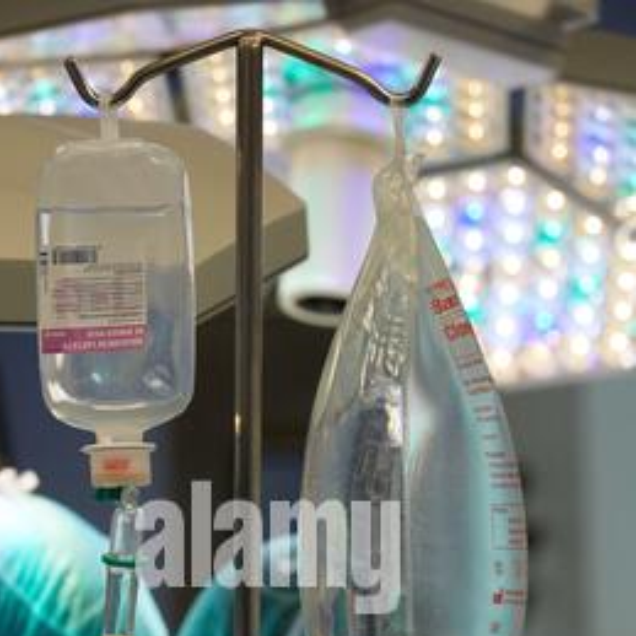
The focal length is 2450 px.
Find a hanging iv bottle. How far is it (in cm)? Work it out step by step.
Pixel: (116, 295)
Opposite edges: (111, 114), (116, 487)
Apparent span = √((116 - 111)² + (487 - 114)²) = 373 px
Actual span ≈ 26.4 cm
Distance from the camera = focal length × actual span / apparent span = 2450 × 26.4 / 373 = 173.4 cm
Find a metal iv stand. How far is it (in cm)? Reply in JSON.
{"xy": [251, 443], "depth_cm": 175.0}
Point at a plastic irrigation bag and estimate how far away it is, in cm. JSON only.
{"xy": [408, 509], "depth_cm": 172.0}
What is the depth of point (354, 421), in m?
1.733
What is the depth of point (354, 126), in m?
2.236
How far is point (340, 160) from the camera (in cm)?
225.3
